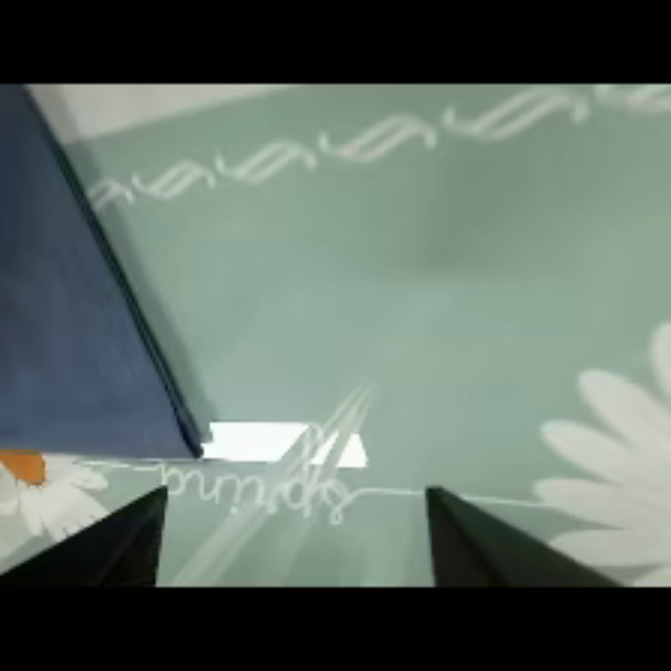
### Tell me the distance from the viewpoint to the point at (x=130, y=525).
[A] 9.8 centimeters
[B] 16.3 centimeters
[B] 16.3 centimeters

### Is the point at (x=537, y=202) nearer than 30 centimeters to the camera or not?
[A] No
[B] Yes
[B] Yes

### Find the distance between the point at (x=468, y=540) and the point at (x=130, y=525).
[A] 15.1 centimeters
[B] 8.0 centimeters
[B] 8.0 centimeters

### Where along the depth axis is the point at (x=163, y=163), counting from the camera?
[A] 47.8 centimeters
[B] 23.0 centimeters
[B] 23.0 centimeters

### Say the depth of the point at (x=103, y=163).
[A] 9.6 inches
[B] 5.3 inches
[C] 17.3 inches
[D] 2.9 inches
[A] 9.6 inches

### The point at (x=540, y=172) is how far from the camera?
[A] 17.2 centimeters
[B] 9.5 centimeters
[A] 17.2 centimeters

